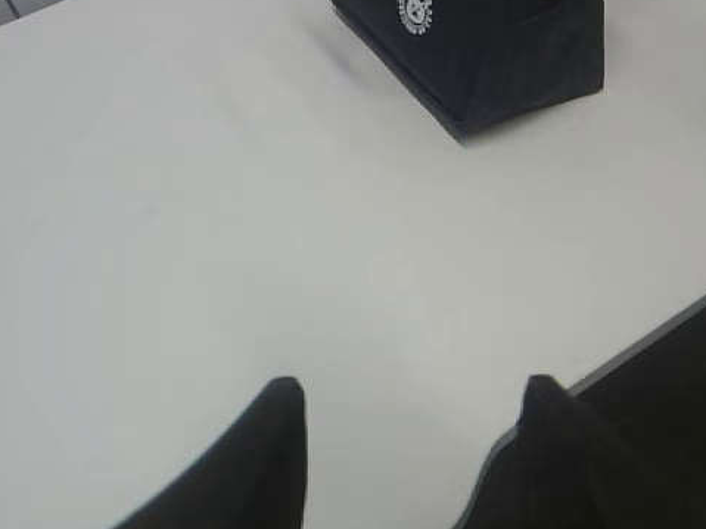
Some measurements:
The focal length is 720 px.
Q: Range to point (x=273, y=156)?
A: About 526 mm
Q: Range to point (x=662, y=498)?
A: About 82 mm
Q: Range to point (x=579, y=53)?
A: About 472 mm
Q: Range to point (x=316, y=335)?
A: About 429 mm
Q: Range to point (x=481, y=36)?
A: About 436 mm
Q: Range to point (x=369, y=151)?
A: About 515 mm
